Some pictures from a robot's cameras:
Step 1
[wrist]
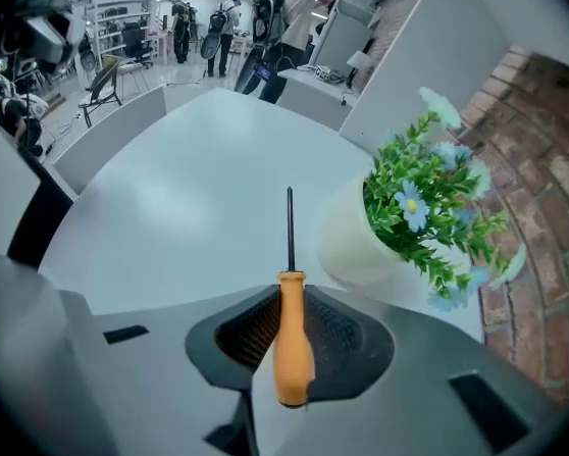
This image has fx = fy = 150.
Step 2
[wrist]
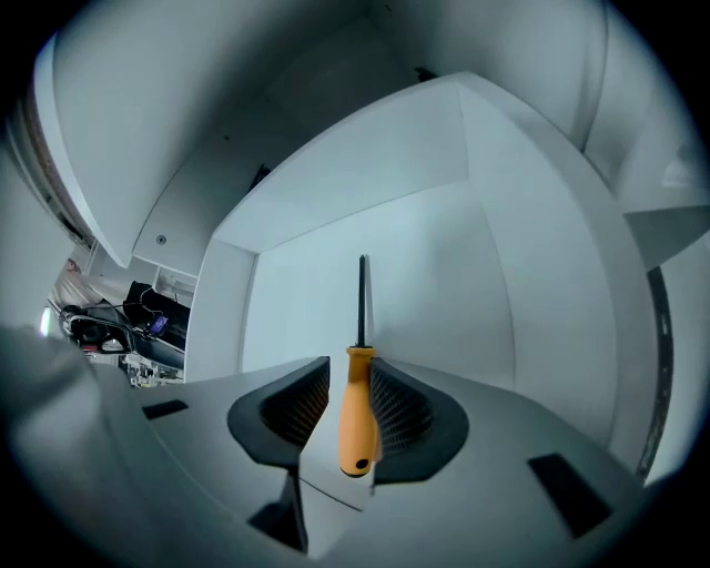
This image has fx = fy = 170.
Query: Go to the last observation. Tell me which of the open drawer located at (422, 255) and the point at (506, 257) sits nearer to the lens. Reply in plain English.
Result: the point at (506, 257)
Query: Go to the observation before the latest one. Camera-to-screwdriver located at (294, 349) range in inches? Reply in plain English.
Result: It's roughly 3.9 inches from the lens.
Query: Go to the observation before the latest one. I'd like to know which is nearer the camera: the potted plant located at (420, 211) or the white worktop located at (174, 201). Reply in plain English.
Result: Closer: the potted plant
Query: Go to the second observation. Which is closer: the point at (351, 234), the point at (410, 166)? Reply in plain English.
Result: The point at (410, 166) is closer to the camera.
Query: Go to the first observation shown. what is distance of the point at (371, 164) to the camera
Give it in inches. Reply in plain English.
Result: The camera is 13.2 inches from the point at (371, 164).
